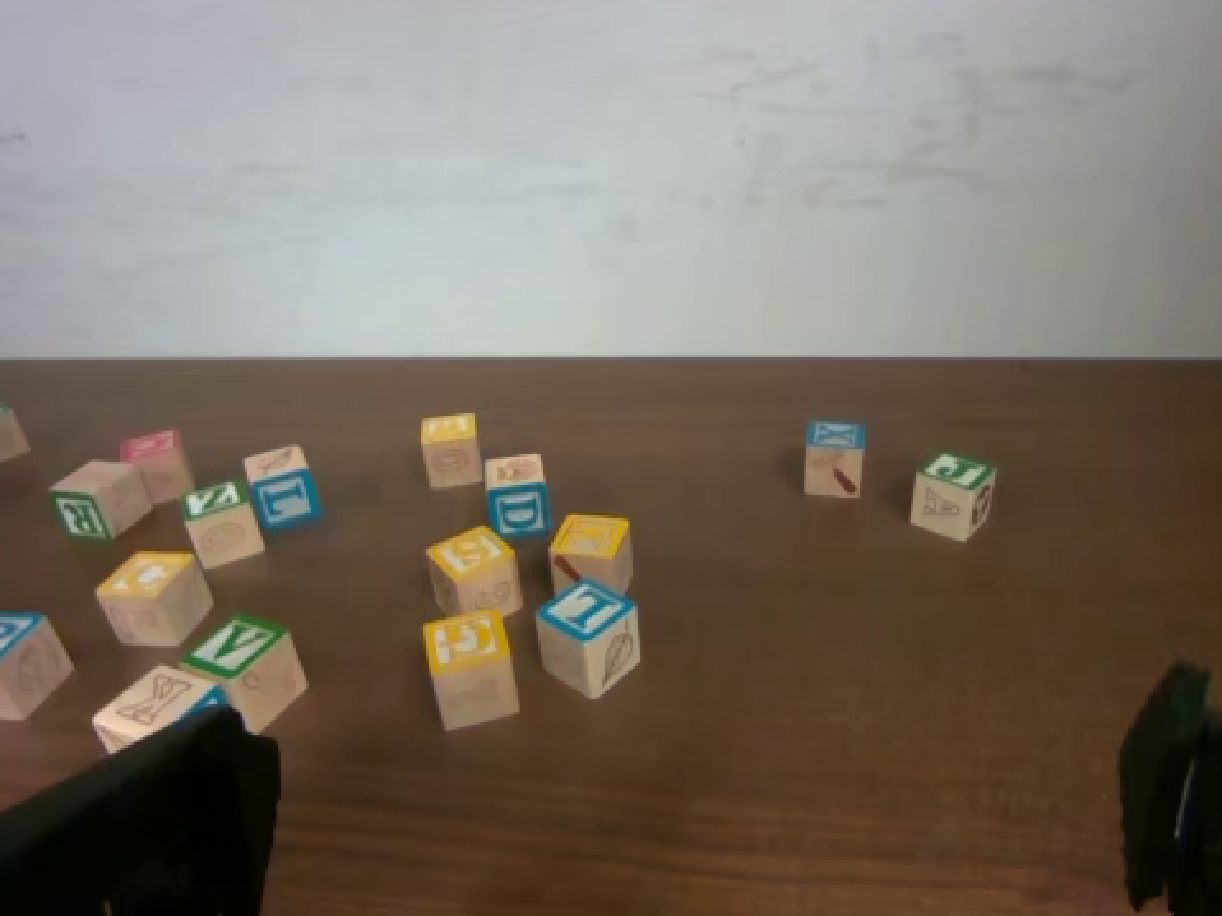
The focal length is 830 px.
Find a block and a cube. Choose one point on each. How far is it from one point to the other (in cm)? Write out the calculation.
Block: at (3, 664), depth ≈ 32.3 cm
Cube: at (246, 659), depth ≈ 31.5 cm
Difference across the image ≈ 10.0 cm
Depth difference = 32.3 − 31.5 = 0.8 cm
Straight-line distance = √(difference across the image² + depth difference²) = √(10.0² + 0.8²) = 10.0 cm
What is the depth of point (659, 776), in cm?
29.7
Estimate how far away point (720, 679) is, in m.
0.337
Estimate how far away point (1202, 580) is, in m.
0.379
